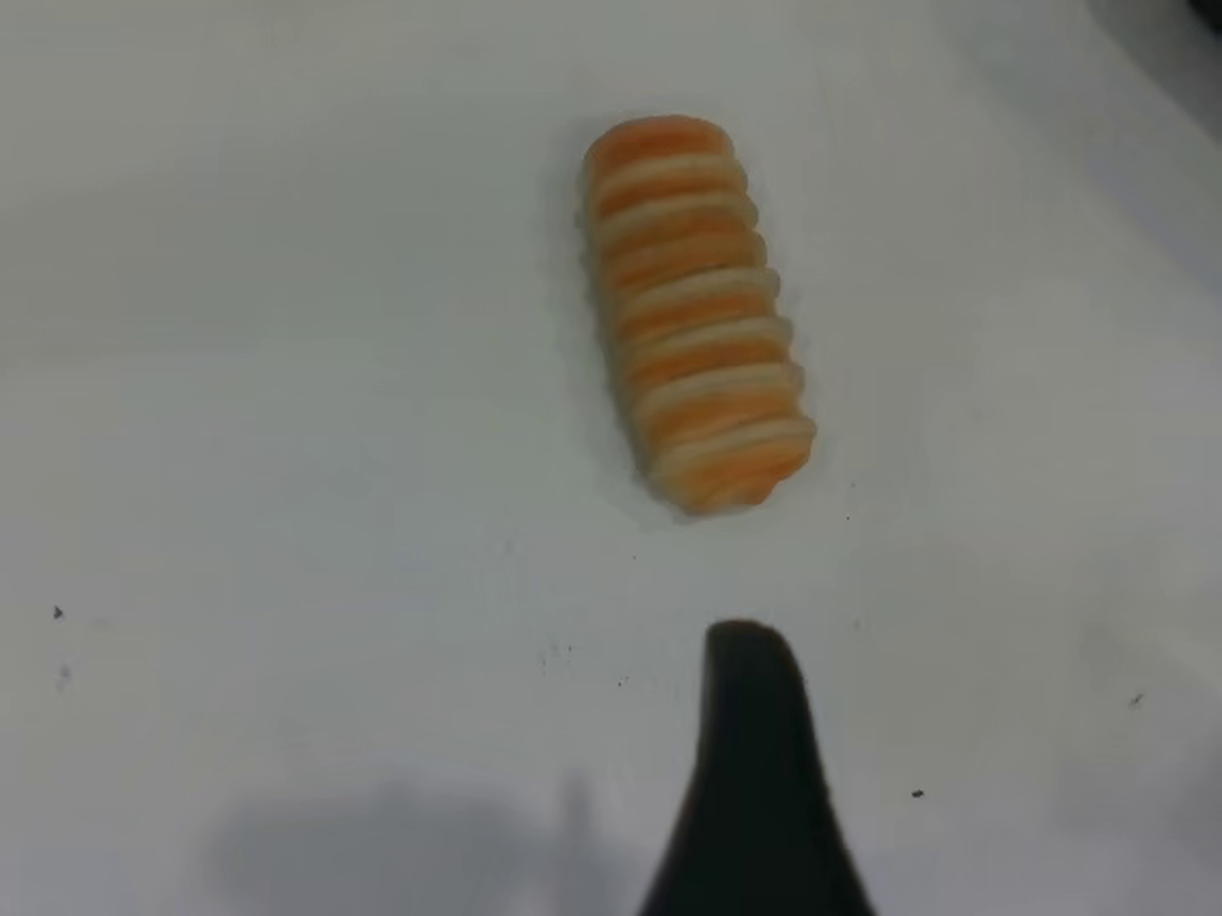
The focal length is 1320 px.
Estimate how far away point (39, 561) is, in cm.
45.3
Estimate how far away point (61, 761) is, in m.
0.434
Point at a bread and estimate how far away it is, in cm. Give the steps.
Location: (695, 311)
Edge pixels: (646, 119), (735, 508)
Apparent size = √((735 - 646)² + (508 - 119)²) = 399 px
Actual size ≈ 14.7 cm
Distance = focal length × actual size / apparent size = 1320 × 14.7 / 399 = 48.6 cm
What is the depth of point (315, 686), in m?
0.447
